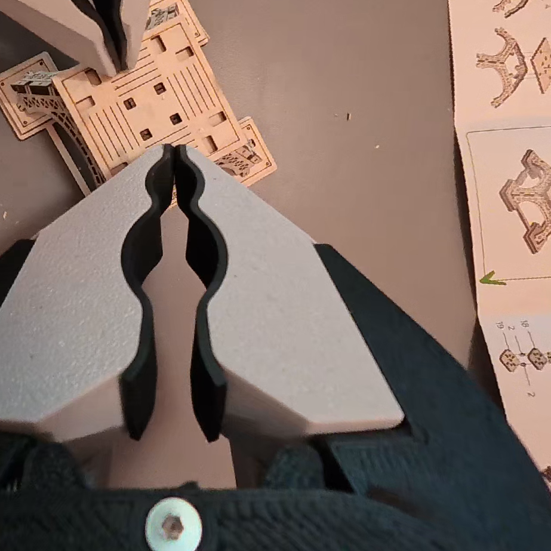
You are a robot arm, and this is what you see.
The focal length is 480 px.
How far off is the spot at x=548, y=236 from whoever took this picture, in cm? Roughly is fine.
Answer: 24cm
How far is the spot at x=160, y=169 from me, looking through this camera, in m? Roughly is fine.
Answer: 0.11m
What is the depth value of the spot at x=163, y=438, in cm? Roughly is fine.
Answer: 20cm
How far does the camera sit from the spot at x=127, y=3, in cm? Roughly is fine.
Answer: 11cm
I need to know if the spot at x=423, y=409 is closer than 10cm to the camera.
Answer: Yes
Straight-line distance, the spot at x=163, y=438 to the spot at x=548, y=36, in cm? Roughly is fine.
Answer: 24cm
